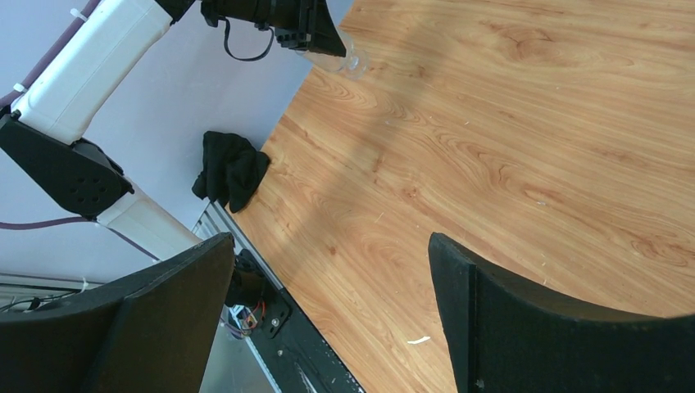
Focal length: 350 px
the spot at pixel [688, 239] depth value (inches):
13.8
the spot at pixel [148, 287] distance from lens (inches):
3.4
viewer distance to the spot at pixel [73, 317] (inches):
2.5
